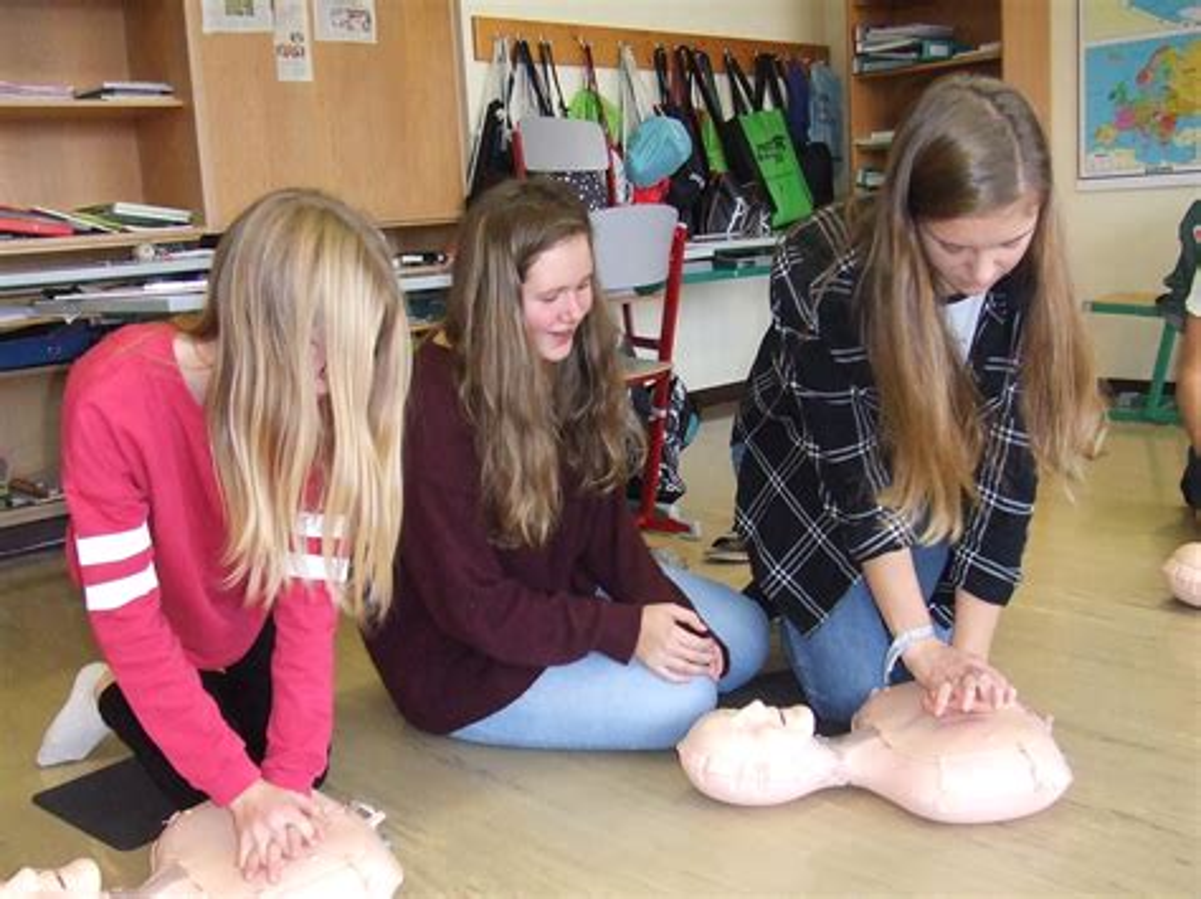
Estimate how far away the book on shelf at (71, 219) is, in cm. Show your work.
Edges: (31, 208), (122, 230)
Actual size ≈ 20.4 cm
Size in the image = √((122 − 31)² + (230 − 208)²) = 94 px
Focal length ≈ 1250 px
Distance = focal length × actual size ÷ size in the image = 1250 × 20.4 ÷ 94 = 271.3 cm
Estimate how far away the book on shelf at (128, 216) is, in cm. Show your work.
Edges: (79, 212), (193, 212)
Actual size ≈ 26.0 cm
Size in the image = 193 − 79 = 114 px
Distance = focal length × actual size ÷ size in the image = 1250 × 26.0 ÷ 114 = 285.1 cm
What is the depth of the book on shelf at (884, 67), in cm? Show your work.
Edges: (851, 64), (917, 64)
Actual size ≈ 22.8 cm
Size in the image = 917 − 851 = 66 px
Distance = focal length × actual size ÷ size in the image = 1250 × 22.8 ÷ 66 = 431.8 cm
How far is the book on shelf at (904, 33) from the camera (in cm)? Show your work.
Edges: (855, 37), (953, 31)
Actual size ≈ 33.6 cm
Size in the image = √((953 − 855)² + (37 − 31)²) = 98 px
Distance = focal length × actual size ÷ size in the image = 1250 × 33.6 ÷ 98 = 428.6 cm
